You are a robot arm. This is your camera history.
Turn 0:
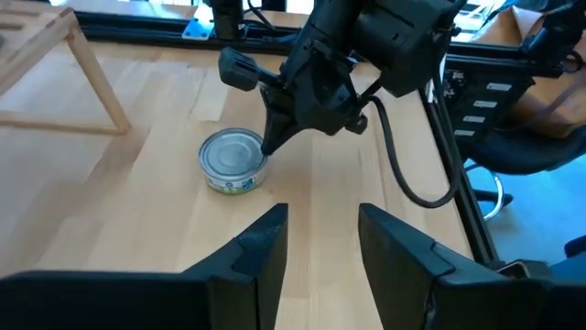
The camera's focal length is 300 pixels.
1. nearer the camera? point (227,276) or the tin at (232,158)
Point (227,276)
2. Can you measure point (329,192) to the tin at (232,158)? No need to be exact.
13 centimetres
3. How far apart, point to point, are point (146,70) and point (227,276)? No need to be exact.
55 centimetres
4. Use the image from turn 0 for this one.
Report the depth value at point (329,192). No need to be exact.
38 centimetres
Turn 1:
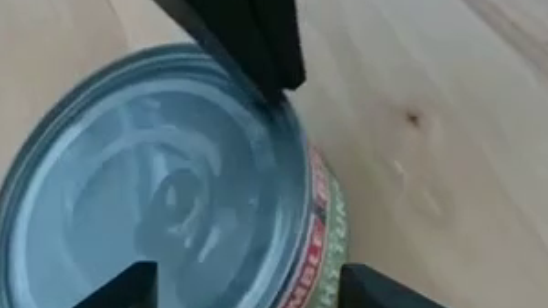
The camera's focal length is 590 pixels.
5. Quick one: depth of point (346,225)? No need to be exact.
14 centimetres
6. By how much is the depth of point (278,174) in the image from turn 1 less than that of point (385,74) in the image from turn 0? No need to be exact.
13 centimetres
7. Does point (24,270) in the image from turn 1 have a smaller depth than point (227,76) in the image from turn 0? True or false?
True
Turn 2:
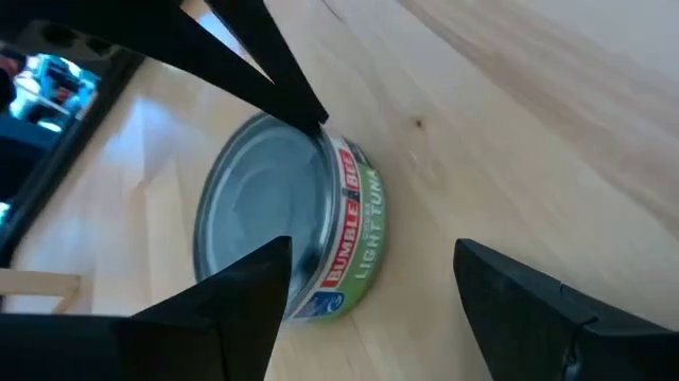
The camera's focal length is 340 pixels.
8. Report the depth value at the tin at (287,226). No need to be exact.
12 centimetres
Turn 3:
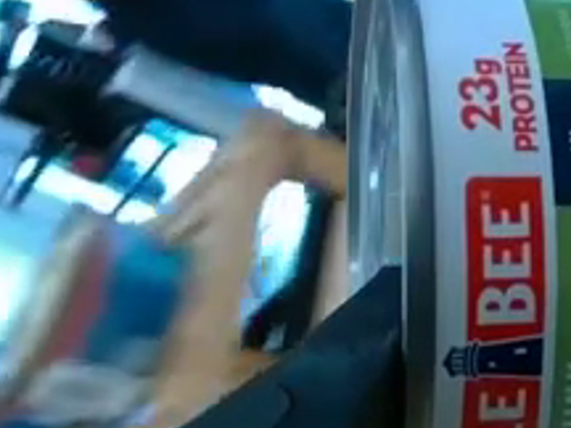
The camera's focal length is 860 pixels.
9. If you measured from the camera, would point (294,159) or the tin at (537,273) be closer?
The tin at (537,273)
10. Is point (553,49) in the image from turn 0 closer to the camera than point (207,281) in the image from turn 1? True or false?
False
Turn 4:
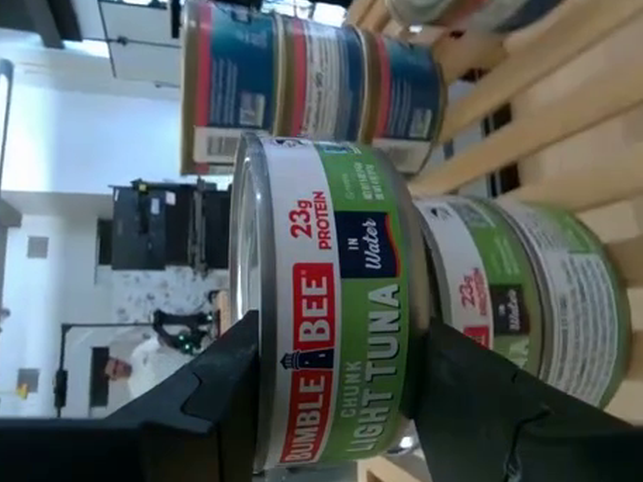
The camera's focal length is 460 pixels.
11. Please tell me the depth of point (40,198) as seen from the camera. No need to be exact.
374 centimetres
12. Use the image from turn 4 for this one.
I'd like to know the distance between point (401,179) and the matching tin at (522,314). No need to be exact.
5 centimetres
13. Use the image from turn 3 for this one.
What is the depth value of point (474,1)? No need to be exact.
9 centimetres
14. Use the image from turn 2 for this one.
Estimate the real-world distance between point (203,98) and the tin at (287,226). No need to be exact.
20 centimetres
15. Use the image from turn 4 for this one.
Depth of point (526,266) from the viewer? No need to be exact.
13 centimetres
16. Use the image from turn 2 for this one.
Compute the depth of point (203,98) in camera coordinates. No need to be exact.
27 centimetres
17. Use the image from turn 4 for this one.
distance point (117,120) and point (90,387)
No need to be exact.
227 centimetres
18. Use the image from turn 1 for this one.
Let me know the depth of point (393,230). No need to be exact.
14 centimetres
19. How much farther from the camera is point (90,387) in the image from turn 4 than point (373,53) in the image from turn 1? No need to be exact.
322 centimetres
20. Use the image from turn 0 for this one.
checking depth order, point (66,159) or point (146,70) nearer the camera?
Point (66,159)
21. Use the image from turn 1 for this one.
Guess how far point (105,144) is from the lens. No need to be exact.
14 centimetres
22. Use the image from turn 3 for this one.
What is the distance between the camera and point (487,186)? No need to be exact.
8 centimetres
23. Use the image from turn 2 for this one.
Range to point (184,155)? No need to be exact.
26 centimetres
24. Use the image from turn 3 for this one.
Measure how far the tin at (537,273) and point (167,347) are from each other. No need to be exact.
27 centimetres
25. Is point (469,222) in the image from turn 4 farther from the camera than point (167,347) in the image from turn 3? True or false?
False
